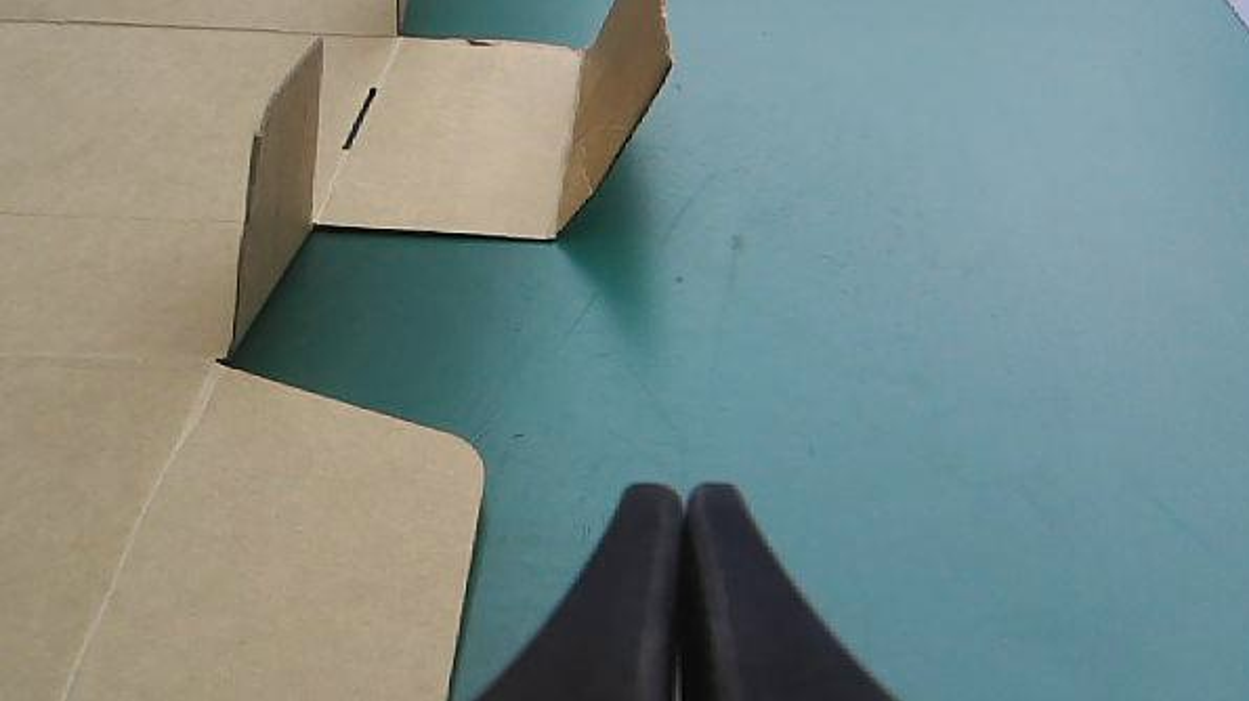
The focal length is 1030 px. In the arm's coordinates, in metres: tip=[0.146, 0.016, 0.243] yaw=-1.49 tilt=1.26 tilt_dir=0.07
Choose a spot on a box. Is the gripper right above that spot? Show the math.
Box: at (213, 628)
Where the gripper would land: below the picture
Gap right in the picture ≈ -0.126 m
Gap up in the picture ≈ 0.093 m
Picture right, in the arm's axes = (cos(yaw), sin(yaw)) = (cos(-1.49), sin(-1.49)) = (0.081, -0.997)
Picture up, in the arm's axes = (-sin(yaw), cos(yaw)) = (0.997, 0.081)
Move = gap right × picture right + gap up × picture up = -0.126 × (0.081, -0.997) + 0.093 × (0.997, 0.081) = (0.083, 0.133) m
Goal = tip + move = (0.146, 0.016) + (0.083, 0.133) = (0.229, 0.149) m
Distance to move = √(0.083² + 0.133²) = 0.157 m
Lined up (within 0.02 m)? 0.157 ≥ 0.02, so no
